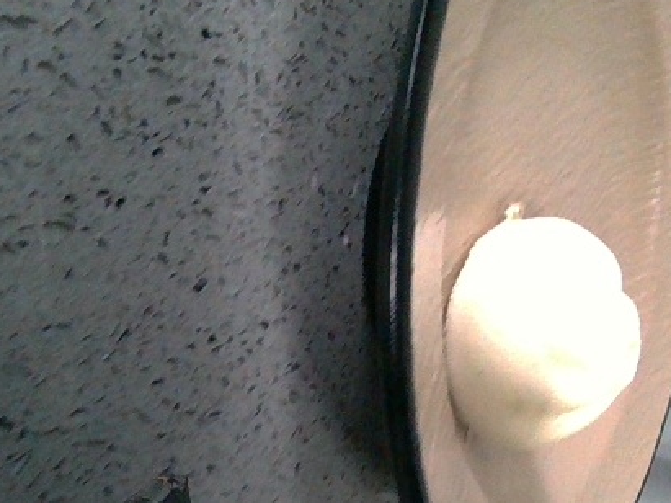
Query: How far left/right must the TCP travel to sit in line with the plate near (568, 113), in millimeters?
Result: right by 47mm
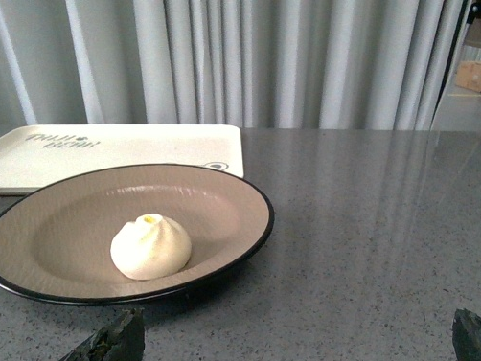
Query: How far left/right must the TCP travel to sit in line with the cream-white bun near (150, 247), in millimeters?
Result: left by 81mm
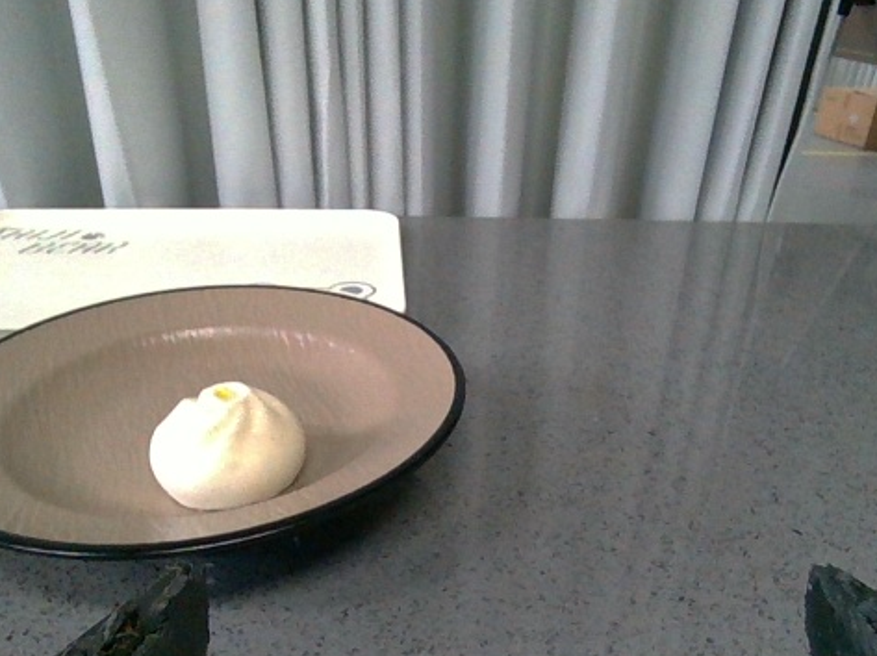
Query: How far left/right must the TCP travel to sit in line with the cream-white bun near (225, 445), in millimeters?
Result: left by 80mm
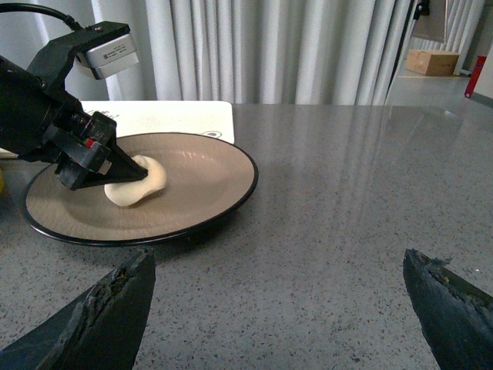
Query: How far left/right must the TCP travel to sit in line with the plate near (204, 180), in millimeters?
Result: left by 56mm
